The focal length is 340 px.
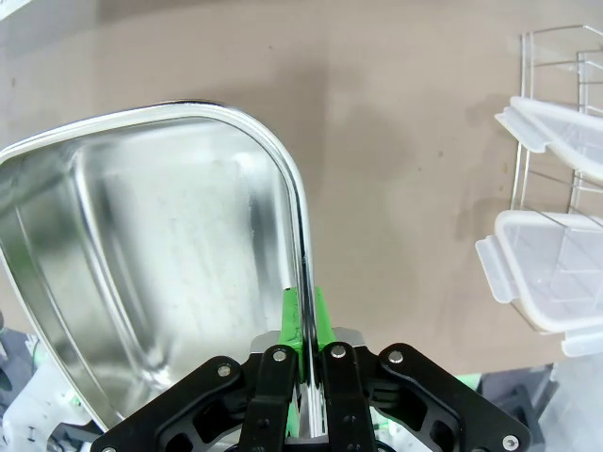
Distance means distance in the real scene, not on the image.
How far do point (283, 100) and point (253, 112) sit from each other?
31 millimetres

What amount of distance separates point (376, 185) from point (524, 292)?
0.17 m

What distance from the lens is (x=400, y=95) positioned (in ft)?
0.99

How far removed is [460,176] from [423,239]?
0.08m

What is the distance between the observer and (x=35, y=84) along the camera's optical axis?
30.5 centimetres

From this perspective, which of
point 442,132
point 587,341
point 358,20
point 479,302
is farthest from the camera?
point 479,302

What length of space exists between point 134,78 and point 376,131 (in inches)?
10.11

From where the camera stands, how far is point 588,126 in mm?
280

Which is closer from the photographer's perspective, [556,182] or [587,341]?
[587,341]

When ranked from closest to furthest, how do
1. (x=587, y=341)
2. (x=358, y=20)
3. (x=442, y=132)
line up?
(x=587, y=341) < (x=358, y=20) < (x=442, y=132)

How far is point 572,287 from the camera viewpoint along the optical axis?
253 millimetres

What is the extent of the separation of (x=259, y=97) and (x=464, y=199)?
0.23 metres

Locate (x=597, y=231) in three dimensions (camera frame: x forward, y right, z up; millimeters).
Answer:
(331, 391, 2)

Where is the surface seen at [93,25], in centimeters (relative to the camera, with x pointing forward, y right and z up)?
(28.3, -23.4, 23.3)

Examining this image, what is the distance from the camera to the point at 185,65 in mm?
301

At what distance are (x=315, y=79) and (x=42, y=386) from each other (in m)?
0.77

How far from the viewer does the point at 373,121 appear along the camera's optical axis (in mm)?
314

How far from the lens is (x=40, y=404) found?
1.665 feet

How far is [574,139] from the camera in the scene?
11.39 inches

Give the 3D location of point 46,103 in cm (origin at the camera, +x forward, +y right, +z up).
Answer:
(31.4, -31.2, 15.9)

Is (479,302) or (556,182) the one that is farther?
(479,302)

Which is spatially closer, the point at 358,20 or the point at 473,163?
the point at 358,20

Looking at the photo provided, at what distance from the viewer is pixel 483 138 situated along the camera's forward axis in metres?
0.31
